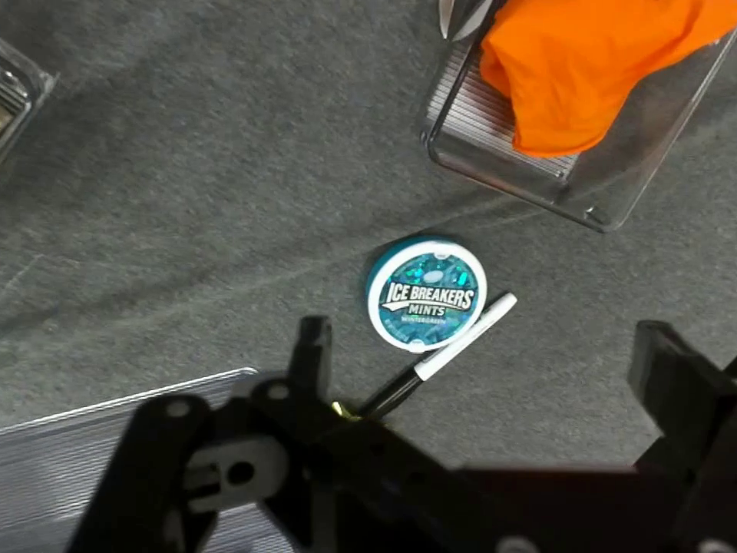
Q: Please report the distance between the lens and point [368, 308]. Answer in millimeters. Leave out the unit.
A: 358
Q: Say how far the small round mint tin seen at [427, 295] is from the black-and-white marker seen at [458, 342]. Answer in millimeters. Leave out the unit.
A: 51
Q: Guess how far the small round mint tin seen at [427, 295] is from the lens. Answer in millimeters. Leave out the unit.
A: 359
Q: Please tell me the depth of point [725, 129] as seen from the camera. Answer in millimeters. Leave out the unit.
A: 368
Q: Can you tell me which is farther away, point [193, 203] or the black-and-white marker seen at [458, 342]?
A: black-and-white marker seen at [458, 342]
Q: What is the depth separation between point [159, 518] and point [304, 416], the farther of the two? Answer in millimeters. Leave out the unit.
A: 25
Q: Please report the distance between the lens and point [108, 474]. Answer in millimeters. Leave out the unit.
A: 91
